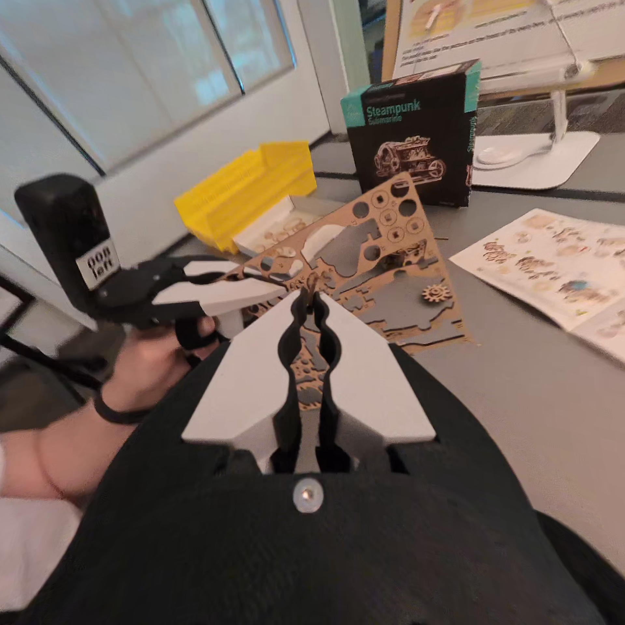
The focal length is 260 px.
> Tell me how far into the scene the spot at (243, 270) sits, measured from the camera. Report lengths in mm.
207
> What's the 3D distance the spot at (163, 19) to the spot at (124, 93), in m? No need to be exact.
0.67
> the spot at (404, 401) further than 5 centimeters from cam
Yes
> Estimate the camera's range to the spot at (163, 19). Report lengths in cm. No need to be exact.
211
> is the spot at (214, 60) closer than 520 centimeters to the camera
Yes
